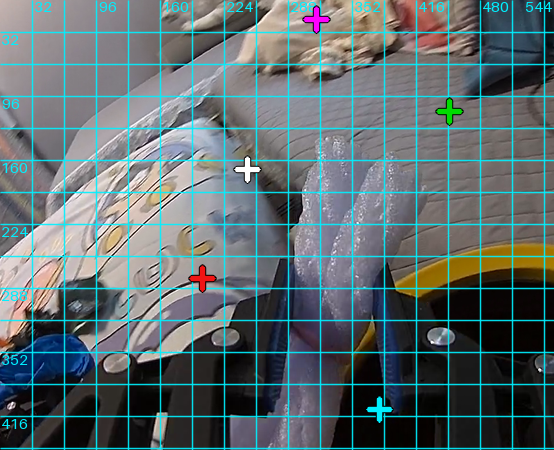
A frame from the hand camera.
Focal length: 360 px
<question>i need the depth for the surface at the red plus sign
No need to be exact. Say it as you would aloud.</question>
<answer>thirty-four centimetres</answer>
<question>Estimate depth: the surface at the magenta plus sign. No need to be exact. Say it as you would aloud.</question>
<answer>eighty-six centimetres</answer>
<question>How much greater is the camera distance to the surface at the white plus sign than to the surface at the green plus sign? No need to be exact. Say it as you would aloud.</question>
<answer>fifteen centimetres</answer>
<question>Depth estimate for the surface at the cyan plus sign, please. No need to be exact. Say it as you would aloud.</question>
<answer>twenty-three centimetres</answer>
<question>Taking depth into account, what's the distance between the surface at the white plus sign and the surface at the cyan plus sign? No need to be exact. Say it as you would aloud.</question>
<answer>fifty-three centimetres</answer>
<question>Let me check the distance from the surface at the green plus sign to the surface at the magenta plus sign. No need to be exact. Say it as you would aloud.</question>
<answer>fifty-two centimetres</answer>
